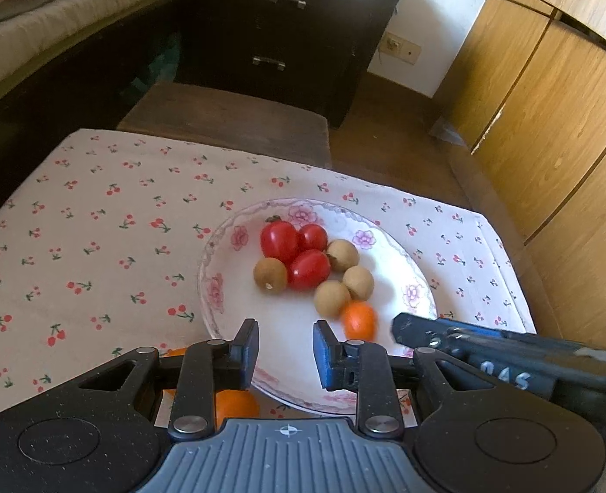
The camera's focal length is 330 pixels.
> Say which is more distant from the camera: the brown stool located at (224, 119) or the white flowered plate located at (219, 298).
the brown stool
